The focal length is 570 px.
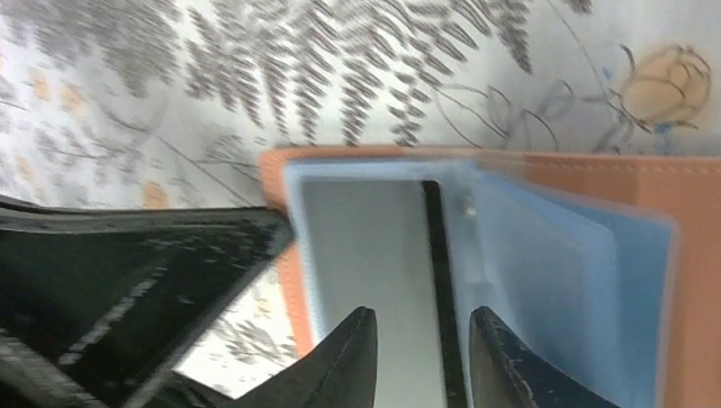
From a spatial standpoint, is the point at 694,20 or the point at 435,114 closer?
the point at 694,20

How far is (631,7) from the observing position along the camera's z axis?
0.121m

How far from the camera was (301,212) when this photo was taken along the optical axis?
192mm

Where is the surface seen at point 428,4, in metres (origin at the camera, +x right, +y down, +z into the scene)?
(0.018, -0.052, 0.153)

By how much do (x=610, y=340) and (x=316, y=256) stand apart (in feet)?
0.333

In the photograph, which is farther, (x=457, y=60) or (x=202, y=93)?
(x=202, y=93)

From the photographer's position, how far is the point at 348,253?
183 mm

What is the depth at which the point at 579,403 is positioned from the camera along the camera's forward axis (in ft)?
0.255

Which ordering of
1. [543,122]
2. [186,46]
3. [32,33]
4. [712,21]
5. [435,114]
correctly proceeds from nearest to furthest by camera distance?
[712,21]
[543,122]
[435,114]
[186,46]
[32,33]

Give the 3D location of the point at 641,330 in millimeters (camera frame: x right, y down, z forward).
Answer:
(64, 28, 120)

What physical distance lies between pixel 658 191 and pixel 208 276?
0.136 meters

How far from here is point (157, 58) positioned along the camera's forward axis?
0.235 meters

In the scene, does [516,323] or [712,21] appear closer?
[712,21]

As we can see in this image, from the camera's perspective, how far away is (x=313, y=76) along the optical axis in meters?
0.186

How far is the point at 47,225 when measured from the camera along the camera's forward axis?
0.547 ft

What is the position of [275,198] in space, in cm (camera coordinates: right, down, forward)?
(-2.9, -0.2, 20.5)

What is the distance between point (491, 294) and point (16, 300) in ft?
0.430

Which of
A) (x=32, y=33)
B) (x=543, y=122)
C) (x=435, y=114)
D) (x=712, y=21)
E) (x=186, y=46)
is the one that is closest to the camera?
(x=712, y=21)

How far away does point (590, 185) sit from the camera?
0.129m

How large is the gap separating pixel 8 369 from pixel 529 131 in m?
0.148

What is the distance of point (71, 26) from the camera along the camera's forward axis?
10.55 inches

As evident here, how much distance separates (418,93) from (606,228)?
0.219 ft

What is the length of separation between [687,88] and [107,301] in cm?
16.4
